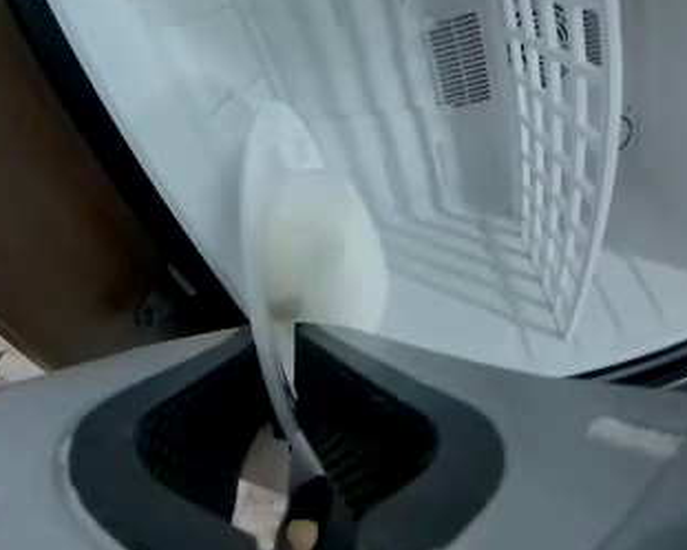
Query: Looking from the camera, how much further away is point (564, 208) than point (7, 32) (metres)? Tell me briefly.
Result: Point (564, 208) is farther from the camera than point (7, 32) by 0.132 m.
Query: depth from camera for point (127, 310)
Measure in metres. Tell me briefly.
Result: The distance from the camera to point (127, 310) is 0.177 m.
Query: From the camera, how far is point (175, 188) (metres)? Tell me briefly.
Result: The depth of point (175, 188) is 0.150 m.
